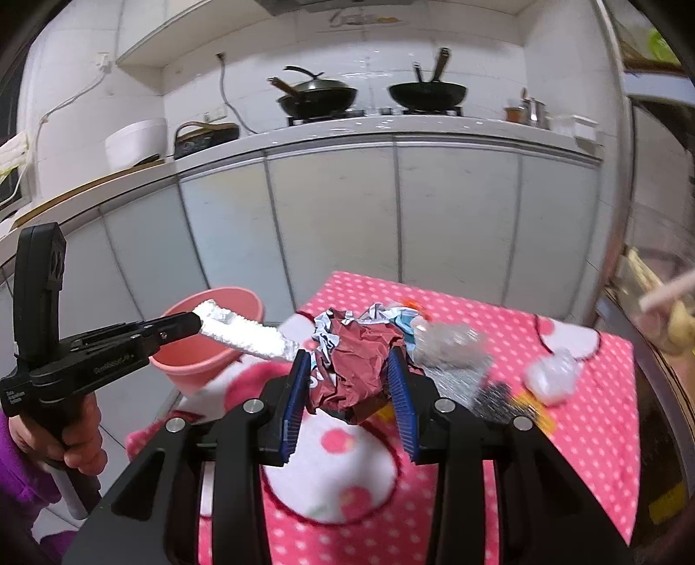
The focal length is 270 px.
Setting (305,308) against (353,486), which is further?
(305,308)

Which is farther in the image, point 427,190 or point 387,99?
point 387,99

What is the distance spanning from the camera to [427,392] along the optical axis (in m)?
0.09

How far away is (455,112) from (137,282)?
48.59 inches

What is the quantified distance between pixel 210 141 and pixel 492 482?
113.0 cm

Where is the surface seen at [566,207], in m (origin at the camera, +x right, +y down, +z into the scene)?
(0.744, -0.274, 0.658)

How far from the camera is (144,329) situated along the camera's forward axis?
0.14 metres

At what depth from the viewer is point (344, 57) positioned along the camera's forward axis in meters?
0.94

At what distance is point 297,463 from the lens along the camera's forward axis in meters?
0.20

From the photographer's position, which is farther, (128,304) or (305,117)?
(305,117)

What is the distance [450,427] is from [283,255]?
2.929ft

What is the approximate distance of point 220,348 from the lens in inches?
20.35

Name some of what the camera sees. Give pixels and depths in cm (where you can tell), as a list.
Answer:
- cloth (587, 417)
- clear plastic wrapper (452, 343)
- pink bin (204, 361)
- white crumpled wad (552, 376): 19.8 cm

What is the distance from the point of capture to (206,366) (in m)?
0.31

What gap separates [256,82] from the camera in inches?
40.74

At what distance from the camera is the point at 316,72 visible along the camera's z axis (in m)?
0.99

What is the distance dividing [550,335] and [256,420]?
14.51 inches

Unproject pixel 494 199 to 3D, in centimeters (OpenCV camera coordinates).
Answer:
(45.0, -27.1, 70.5)
